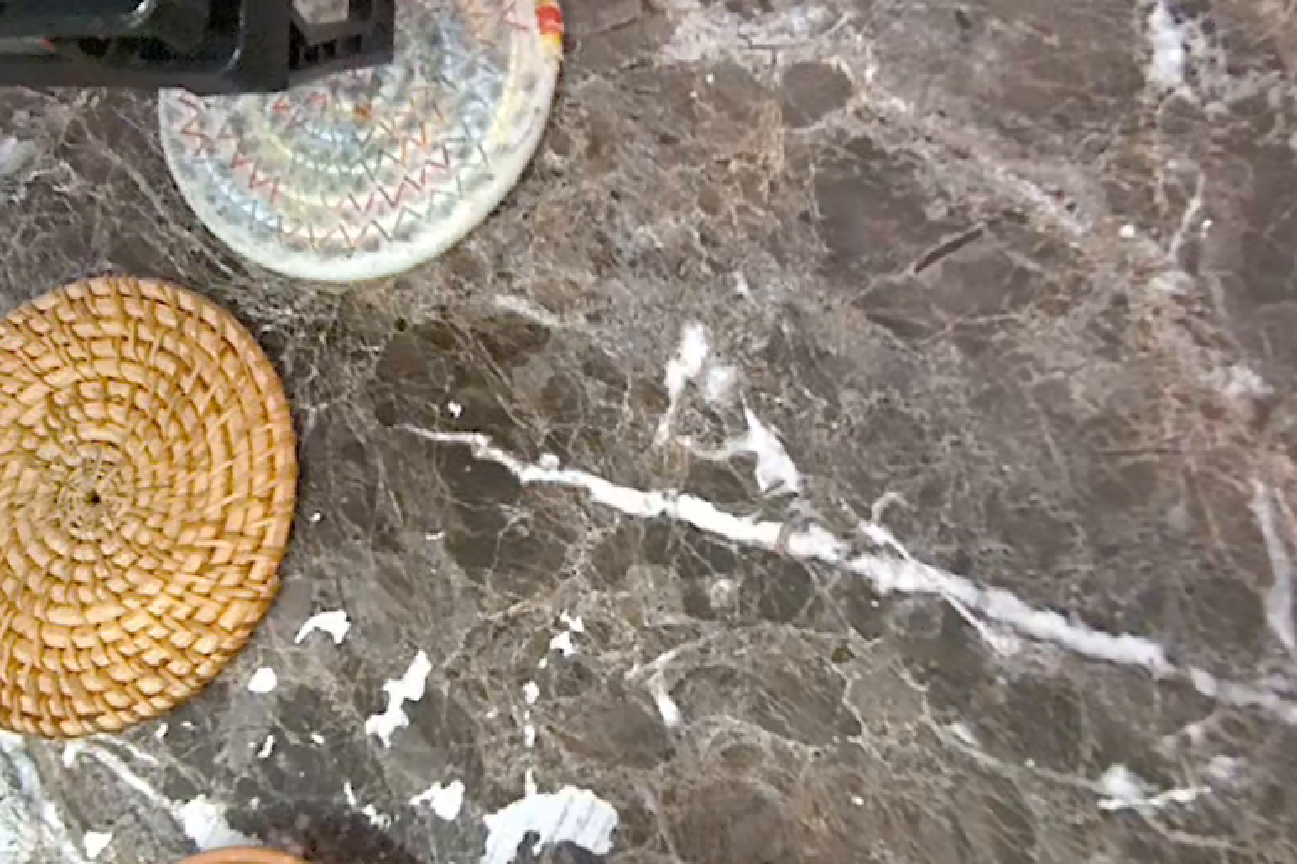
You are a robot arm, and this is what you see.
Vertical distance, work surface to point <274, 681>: 0.0 in.
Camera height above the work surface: 9.5 in.
